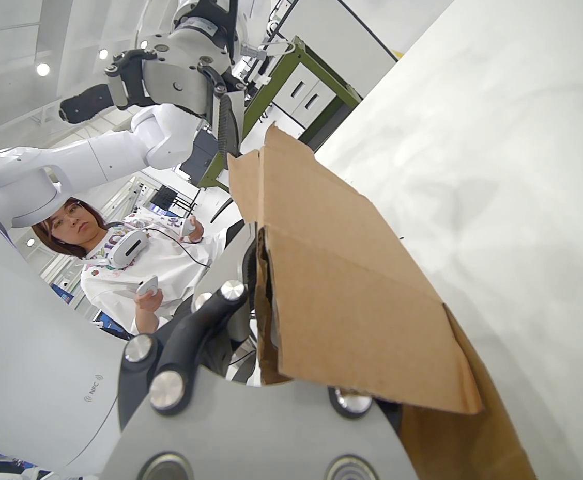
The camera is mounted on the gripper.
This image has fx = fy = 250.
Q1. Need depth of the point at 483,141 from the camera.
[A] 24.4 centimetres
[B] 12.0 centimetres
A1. A

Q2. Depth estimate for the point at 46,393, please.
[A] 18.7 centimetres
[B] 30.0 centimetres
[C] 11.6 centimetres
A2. B

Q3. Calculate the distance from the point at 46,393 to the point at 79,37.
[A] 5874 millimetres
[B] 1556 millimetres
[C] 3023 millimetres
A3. A

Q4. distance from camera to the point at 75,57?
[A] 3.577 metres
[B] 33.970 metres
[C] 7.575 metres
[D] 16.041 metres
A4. A

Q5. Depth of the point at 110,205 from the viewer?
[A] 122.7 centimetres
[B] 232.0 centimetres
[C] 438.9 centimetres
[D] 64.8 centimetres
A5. C

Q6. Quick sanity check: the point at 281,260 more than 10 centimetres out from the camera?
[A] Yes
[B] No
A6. B

